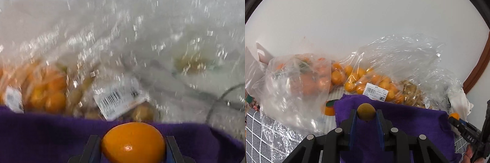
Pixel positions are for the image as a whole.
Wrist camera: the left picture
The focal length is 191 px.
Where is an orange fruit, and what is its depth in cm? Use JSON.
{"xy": [133, 147], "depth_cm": 9.9}
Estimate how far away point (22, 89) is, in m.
0.26
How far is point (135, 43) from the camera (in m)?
0.23
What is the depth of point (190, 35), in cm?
22.2
